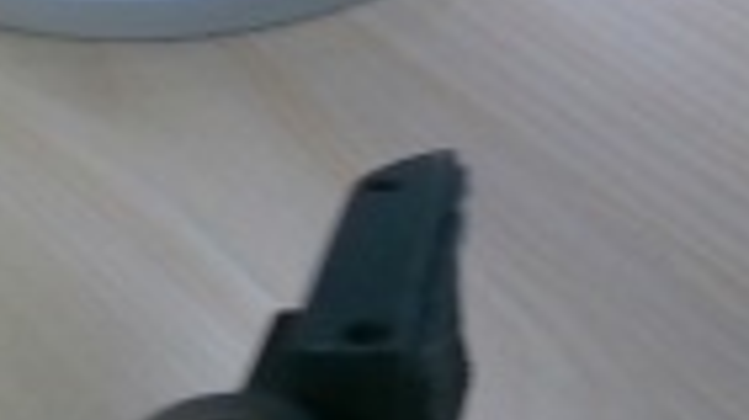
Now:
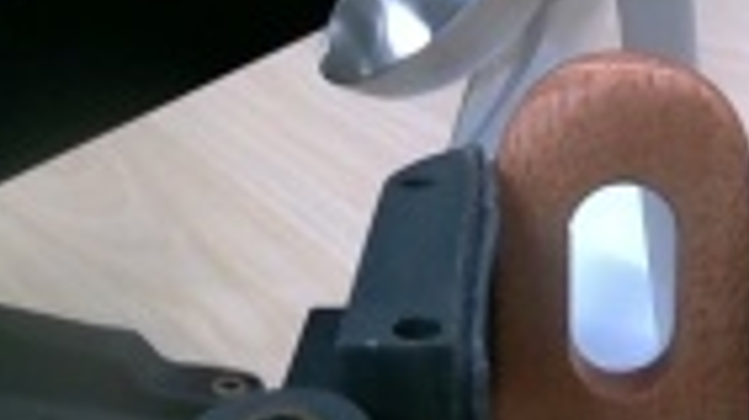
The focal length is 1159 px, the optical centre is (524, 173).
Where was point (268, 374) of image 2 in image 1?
out of view
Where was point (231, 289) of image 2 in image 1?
out of view
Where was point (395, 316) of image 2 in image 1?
on the gripper
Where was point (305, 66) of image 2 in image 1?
out of view
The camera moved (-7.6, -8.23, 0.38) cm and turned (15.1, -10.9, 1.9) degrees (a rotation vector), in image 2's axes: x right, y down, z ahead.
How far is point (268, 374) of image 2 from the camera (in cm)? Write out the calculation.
Same point in image 1: out of view, so can't triangulate
Estimated depth ≈ 38.7 cm
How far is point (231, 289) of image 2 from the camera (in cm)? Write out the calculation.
Same point in image 1: out of view, so can't triangulate
Estimated depth ≈ 43.2 cm
